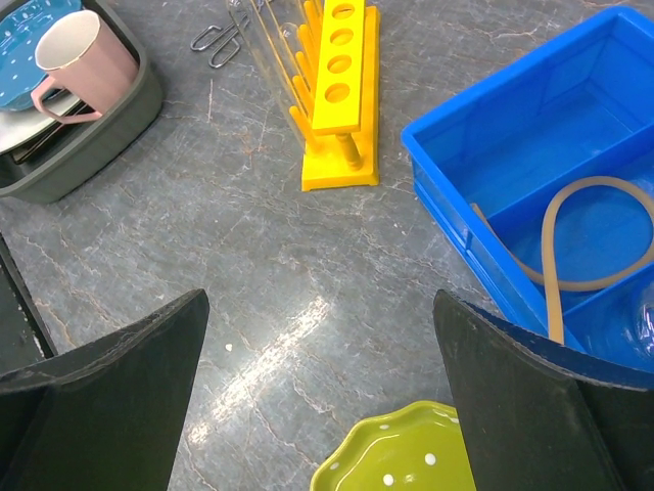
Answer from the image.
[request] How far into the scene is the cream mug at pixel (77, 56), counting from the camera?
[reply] 44 cm.
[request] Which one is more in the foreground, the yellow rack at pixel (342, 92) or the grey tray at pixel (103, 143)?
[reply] The yellow rack.
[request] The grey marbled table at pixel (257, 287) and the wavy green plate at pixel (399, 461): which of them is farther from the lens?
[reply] The grey marbled table.
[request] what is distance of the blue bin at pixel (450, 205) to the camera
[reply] 28 cm.
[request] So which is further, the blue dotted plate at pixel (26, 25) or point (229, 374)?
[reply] The blue dotted plate at pixel (26, 25).
